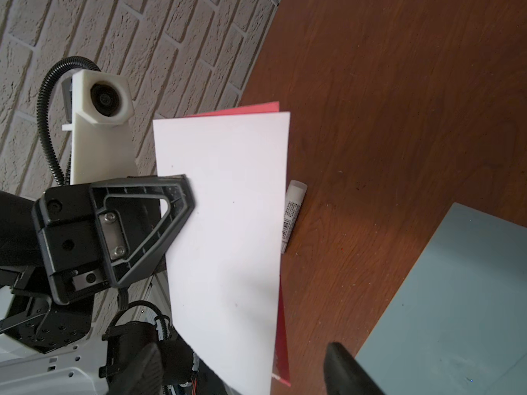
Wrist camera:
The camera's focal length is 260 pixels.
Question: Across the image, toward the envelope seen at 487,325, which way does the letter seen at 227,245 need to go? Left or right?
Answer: Right

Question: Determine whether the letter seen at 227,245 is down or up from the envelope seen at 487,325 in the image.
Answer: Up

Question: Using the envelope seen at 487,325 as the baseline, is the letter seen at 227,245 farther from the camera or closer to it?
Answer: Closer

